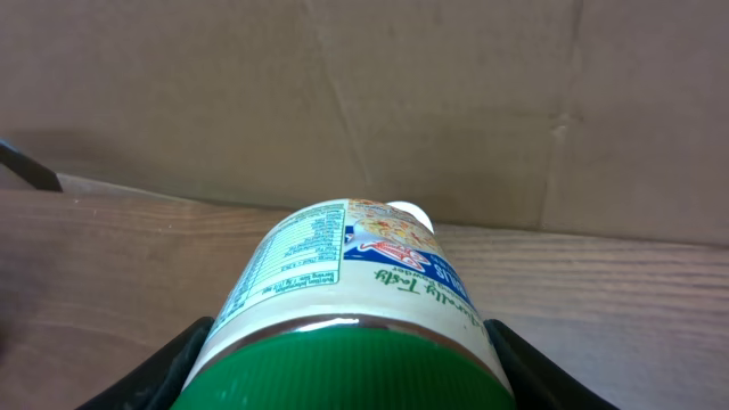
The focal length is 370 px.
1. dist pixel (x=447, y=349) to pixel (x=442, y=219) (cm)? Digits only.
29.1
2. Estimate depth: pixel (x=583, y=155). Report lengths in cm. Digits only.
24.4
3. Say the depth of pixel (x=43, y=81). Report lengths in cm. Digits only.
39.5
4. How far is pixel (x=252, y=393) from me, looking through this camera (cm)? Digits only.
5.7
